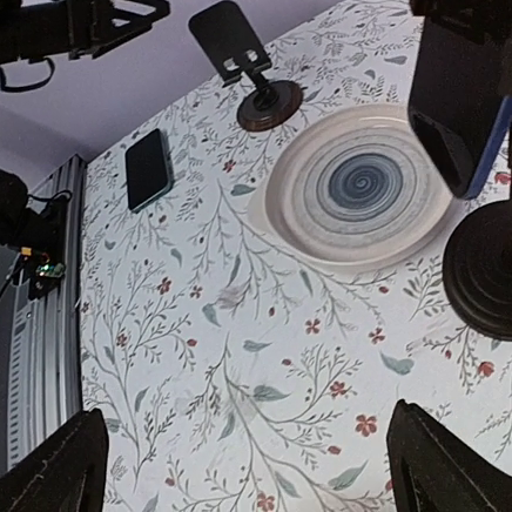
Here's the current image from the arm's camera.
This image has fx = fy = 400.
> What left-right shift would put the TCP in line with the small phone stand @ (x=222, y=31) (millimeters)?
Left by 21 millimeters.
> What is the forward (approach-axis) distance from the jaw tips to the small phone stand @ (x=222, y=31) (millimeters)?
425 millimeters.
> In the gripper frame, how far must I translate up or down so I'm aligned with the small phone stand @ (x=222, y=31) (millimeters)?
Up by 113 millimeters.
